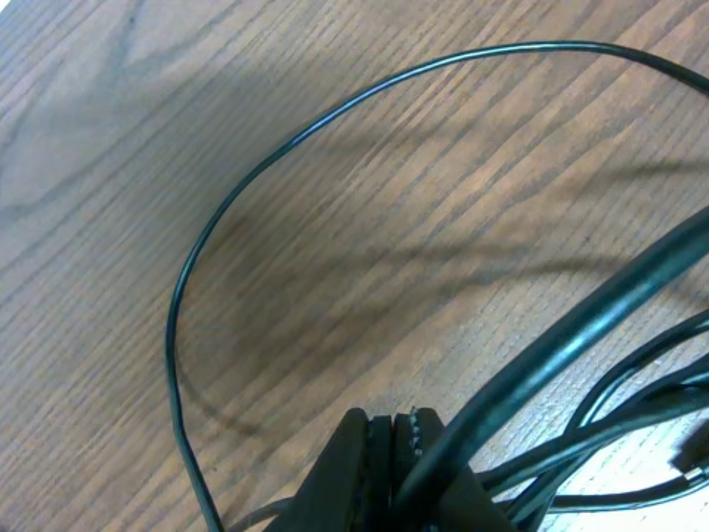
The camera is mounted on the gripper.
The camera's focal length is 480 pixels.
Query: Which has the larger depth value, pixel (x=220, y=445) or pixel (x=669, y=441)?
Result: pixel (x=220, y=445)
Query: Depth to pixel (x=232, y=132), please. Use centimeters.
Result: 26.4
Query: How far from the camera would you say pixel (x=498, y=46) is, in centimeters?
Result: 23.6
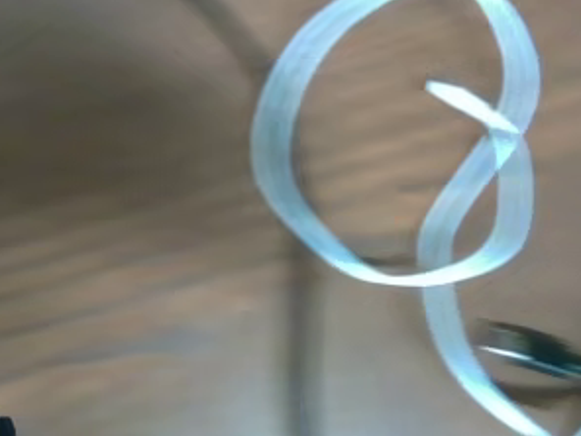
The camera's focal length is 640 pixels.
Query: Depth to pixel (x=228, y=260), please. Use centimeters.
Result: 25.6
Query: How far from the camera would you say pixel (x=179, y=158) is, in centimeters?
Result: 26.2
